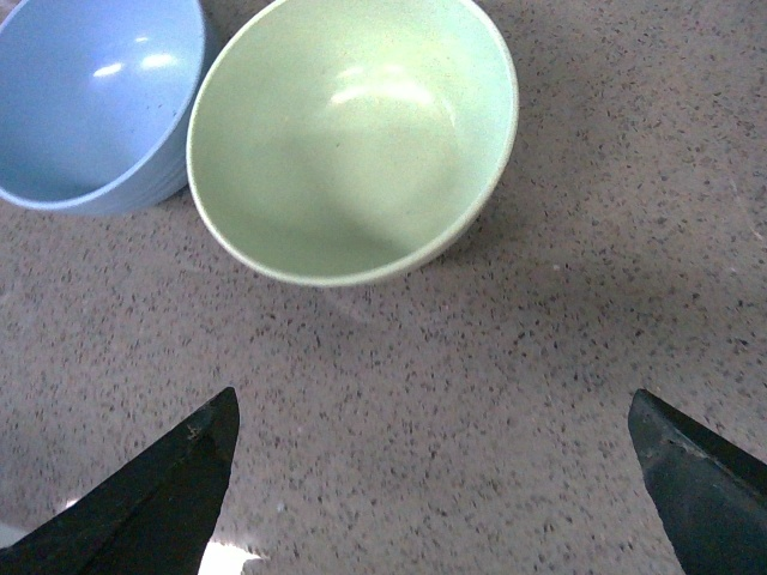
approach-axis distance from the fingertips to the green bowl near (352,131) = 178 mm.
approach-axis distance from the fingertips to the blue bowl near (102,74) = 231 mm.
the green bowl near (352,131) alignment move from the tool axis = Left: 25 mm / up: 19 mm.
the blue bowl near (102,74) sideways correction = Left: 176 mm.
up-down alignment to the blue bowl near (102,74), tool frame = Up: 42 mm.
